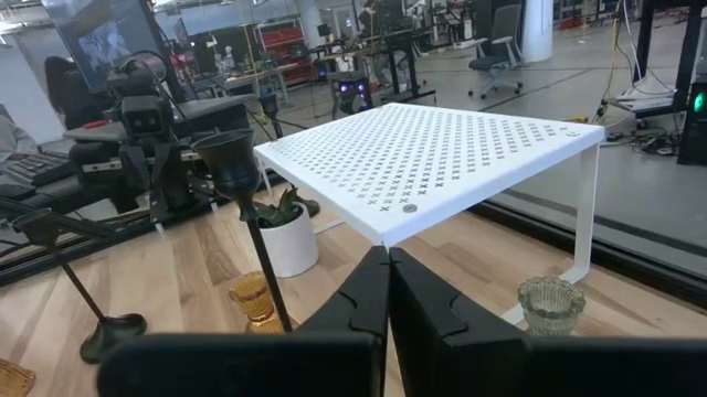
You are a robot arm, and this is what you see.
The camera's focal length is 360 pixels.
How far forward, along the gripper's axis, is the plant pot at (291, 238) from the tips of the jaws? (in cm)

Approximately 30.3 cm.

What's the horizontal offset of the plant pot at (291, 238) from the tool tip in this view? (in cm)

Approximately 8.8 cm left.

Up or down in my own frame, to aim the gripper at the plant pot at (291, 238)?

It's down in the gripper's frame.

